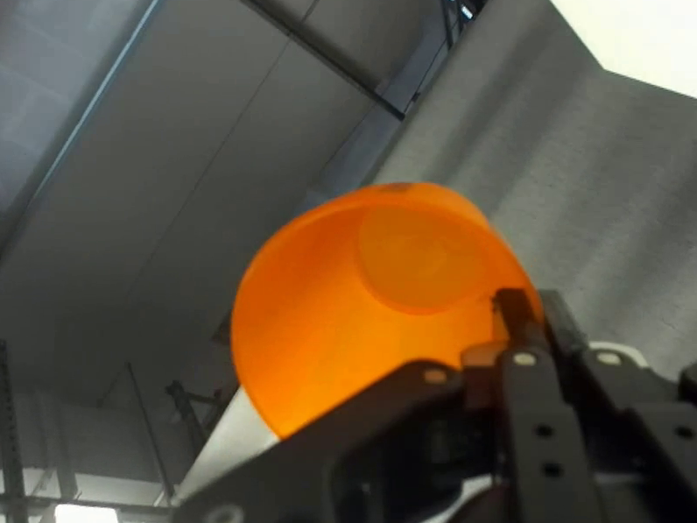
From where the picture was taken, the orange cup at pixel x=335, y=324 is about 0.2 metres away.
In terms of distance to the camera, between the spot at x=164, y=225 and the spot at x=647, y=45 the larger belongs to the spot at x=164, y=225.
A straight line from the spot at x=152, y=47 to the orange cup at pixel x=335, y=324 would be 2.7 metres long.
